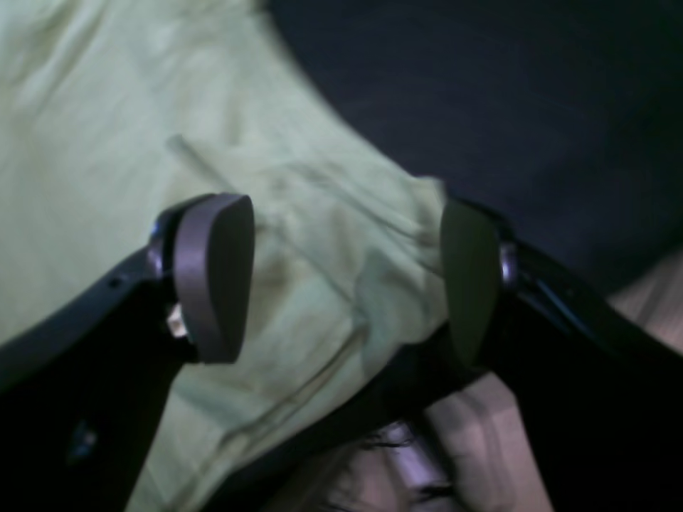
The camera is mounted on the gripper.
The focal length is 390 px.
<question>Estimate how far from the lens the spot at pixel (595, 168) is. Give it in millimeters. Number only.</question>
<answer>152</answer>
<question>Estimate how far from the lens the spot at pixel (325, 202) is. Give it in millimeters. Number only.</question>
<answer>190</answer>
<question>Estimate how far from the lens the spot at pixel (140, 22) is. Give it in millimeters. Number only.</question>
<answer>232</answer>
<question>Estimate how far from the lens the spot at pixel (266, 54) is. Give it in millimeters. Number only.</question>
<answer>201</answer>
<question>Estimate how far from the lens the spot at pixel (665, 190) is. Give it in millimeters. Number only.</question>
<answer>144</answer>
<question>Estimate how far from the lens the spot at pixel (94, 108) is. Give it in millimeters. Number only.</question>
<answer>248</answer>
